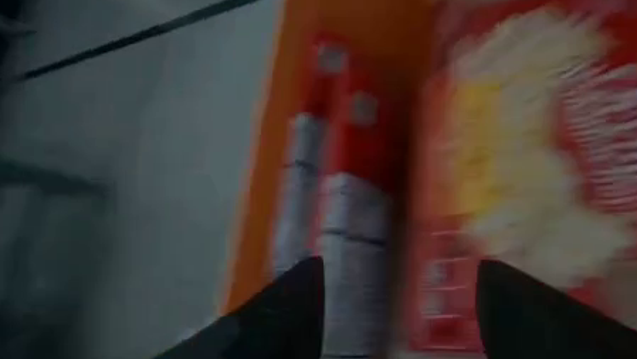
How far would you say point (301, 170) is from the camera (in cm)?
20.2

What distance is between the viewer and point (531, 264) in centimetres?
13.0

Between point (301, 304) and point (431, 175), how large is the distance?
0.09 meters

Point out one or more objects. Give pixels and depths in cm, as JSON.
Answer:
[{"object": "red packets", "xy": [576, 155], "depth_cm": 14.0}]

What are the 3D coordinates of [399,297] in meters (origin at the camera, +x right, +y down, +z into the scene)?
(0.035, 0.051, 0.193)

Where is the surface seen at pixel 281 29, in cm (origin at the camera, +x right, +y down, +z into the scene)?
(-1.6, -6.9, 21.8)

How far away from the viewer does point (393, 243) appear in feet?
0.66

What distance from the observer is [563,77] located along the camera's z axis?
6.10 inches

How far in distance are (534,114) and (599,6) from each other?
2.03 inches

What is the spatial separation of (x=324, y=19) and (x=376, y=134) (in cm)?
6.7

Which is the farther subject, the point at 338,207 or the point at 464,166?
the point at 338,207

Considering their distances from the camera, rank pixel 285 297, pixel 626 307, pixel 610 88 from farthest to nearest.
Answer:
pixel 610 88 > pixel 626 307 > pixel 285 297

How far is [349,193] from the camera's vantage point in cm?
19.0

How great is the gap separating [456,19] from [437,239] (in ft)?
0.32

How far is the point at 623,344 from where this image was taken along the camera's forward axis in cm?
6.0

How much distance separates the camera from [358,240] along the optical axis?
18.8cm

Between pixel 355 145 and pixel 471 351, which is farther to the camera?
pixel 355 145

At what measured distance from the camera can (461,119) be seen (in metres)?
0.16
